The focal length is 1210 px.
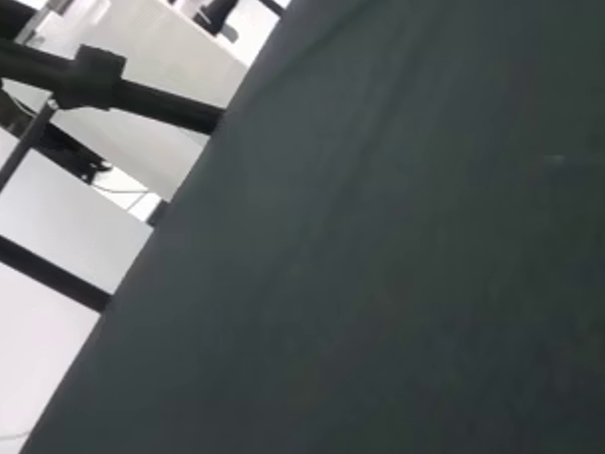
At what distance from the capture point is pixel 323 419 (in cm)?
35.0

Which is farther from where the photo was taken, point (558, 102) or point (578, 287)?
point (558, 102)

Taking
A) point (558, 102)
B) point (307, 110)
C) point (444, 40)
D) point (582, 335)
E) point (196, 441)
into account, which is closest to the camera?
point (582, 335)

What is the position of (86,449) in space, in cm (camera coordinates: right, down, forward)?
(-9.0, 9.3, 53.4)

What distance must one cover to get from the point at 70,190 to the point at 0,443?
2.140ft

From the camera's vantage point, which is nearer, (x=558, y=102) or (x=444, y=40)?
(x=558, y=102)

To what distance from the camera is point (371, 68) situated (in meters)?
0.534

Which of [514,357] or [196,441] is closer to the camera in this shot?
[514,357]

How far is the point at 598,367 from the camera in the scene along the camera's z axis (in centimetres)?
25.0

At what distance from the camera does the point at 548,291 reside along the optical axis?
0.939 ft

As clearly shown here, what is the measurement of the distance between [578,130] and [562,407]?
0.322ft

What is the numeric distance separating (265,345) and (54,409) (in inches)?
9.04

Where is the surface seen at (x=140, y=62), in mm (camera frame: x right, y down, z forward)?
(-358, -366, 2731)

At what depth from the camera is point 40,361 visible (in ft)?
7.454

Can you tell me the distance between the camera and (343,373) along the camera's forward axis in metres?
0.357

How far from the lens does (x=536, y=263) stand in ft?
0.983

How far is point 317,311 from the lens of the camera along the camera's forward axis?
1.326 feet

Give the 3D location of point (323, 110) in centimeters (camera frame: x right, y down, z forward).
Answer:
(0.9, -5.3, 55.6)

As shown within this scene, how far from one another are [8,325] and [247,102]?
1.662 m

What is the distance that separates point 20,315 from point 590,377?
212.1 centimetres

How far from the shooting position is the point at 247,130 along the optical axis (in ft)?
2.163

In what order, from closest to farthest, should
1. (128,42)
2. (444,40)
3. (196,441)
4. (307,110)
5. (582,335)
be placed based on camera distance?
(582,335)
(196,441)
(444,40)
(307,110)
(128,42)

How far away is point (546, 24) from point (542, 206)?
0.098 m
